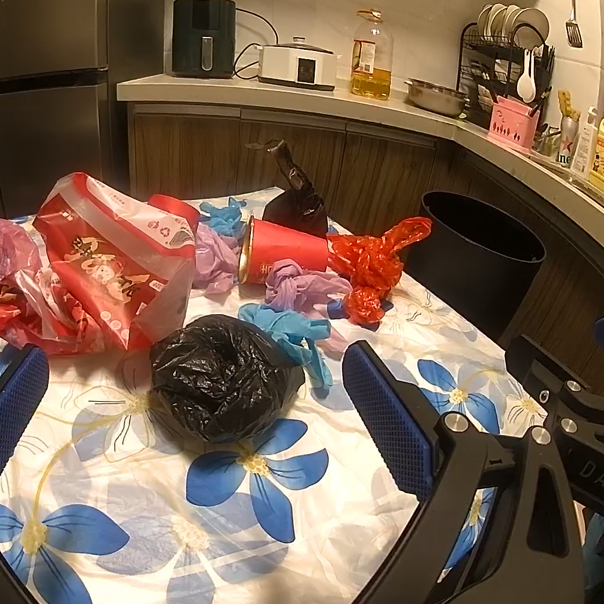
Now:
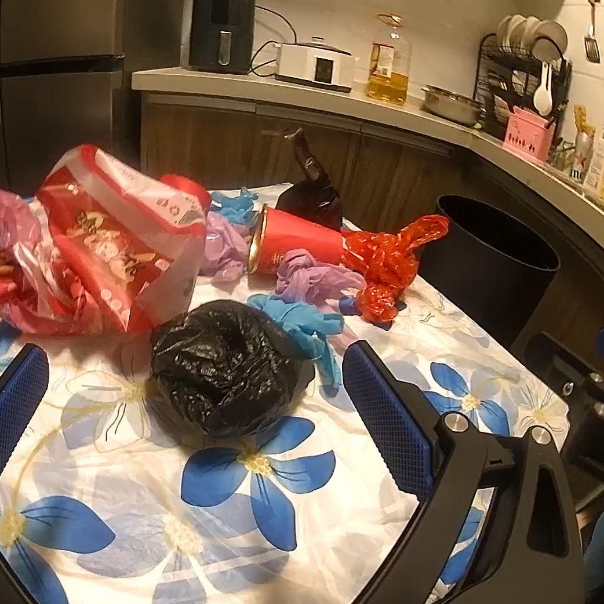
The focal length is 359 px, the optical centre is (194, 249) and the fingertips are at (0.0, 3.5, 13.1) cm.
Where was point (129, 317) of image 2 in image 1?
[129, 337]
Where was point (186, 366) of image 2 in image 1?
[183, 380]
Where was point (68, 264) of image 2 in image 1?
[67, 288]
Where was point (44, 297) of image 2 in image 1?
[48, 320]
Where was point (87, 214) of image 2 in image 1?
[82, 239]
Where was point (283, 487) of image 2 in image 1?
[280, 484]
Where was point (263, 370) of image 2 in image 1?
[254, 380]
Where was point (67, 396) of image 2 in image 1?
[76, 411]
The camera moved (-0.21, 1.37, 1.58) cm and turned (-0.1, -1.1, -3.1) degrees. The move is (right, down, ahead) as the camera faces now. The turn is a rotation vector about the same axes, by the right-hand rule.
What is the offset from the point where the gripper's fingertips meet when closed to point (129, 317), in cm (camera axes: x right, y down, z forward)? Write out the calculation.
Match in image 1: (129, 337)
Lens distortion: small
Corrected for the turn = (129, 337) rotated by (0.1, 1.1, 3.1) degrees = (131, 333)
Disparity in y = 333 - 317 = 16 px
Pixels from centre = 333 - 249 = 84 px
Depth = (focal length * move down - pixels from centre * move ahead) / disparity = (359 * 1.37 - 84 * 1.58) / 16 = (491.83 - 132.72) / 16 = 359.11 / 16 = 22.4 cm
Right of the camera ≈ -4.1 cm
Down from the camera ≈ 4.4 cm
Offset = (right, down, depth) - fingertips = (-4.1, 4.4, 22.4) - (0.0, 3.5, 13.1) = (-4.1, 0.9, 9.3) cm
If I closed now, would that point be between the fingertips? no
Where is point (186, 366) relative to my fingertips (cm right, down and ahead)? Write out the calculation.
Match in image 1: (183, 380)
Lens distortion: too large to triangulate
Estimated depth ≈ 18.6 cm
Right of the camera ≈ -0.4 cm
Down from the camera ≈ 6.3 cm
Offset = (right, down, depth) - fingertips = (-0.4, 6.3, 18.6) - (0.0, 3.5, 13.1) = (-0.4, 2.8, 5.5) cm
If I closed now, would that point be between the fingertips? no
